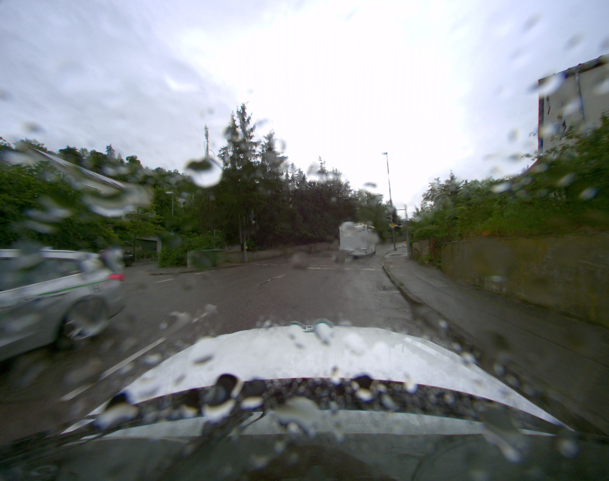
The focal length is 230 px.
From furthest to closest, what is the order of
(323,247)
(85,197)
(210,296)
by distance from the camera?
(323,247) > (85,197) > (210,296)

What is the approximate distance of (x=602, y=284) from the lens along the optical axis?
3421mm

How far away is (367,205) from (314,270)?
43265 millimetres

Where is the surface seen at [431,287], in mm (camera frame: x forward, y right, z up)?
(6527, 3506, -1367)

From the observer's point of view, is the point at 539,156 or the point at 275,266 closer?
the point at 539,156

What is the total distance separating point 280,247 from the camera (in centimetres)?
2450

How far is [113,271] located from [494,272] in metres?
8.23

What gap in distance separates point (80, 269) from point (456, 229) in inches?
401

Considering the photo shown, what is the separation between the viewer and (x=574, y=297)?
3770mm

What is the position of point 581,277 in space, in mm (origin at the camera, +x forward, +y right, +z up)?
(3687, 4420, -606)

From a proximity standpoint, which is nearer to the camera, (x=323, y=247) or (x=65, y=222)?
(x=65, y=222)

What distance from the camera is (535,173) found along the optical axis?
5056mm

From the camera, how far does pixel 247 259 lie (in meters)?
18.8

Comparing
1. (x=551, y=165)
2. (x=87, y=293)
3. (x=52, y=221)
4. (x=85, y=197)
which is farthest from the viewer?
(x=85, y=197)

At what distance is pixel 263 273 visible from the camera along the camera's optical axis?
36.1 feet

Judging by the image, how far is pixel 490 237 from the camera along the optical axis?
601 cm

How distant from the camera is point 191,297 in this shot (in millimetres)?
6315

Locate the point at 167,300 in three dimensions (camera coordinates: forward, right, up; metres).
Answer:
(5.98, -3.72, -1.60)

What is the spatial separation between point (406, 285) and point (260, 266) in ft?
31.5

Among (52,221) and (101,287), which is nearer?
(101,287)

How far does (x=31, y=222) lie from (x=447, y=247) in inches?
1045

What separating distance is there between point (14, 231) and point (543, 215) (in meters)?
26.5

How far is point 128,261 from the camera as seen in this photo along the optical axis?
14.4ft
